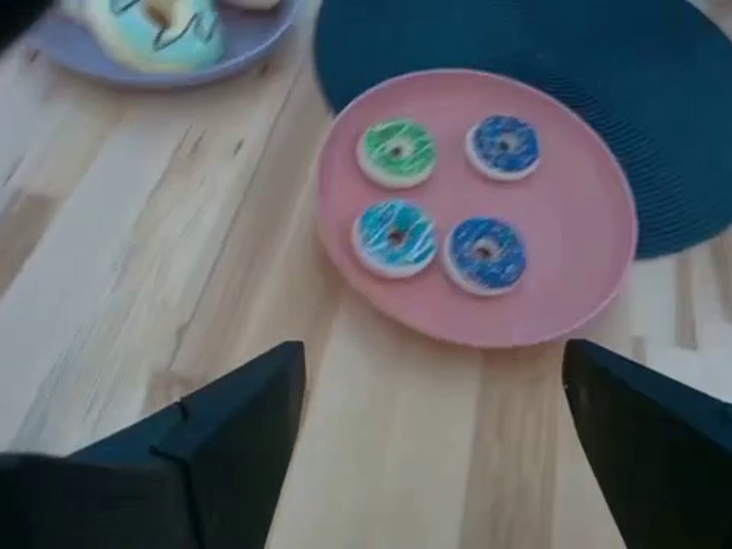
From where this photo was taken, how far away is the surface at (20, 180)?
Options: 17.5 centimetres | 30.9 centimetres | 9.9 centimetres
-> 30.9 centimetres
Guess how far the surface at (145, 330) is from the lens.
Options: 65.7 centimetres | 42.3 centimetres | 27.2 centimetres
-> 27.2 centimetres
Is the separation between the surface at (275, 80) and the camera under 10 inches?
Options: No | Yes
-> No
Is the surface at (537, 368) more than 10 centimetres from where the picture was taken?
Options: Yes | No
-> Yes
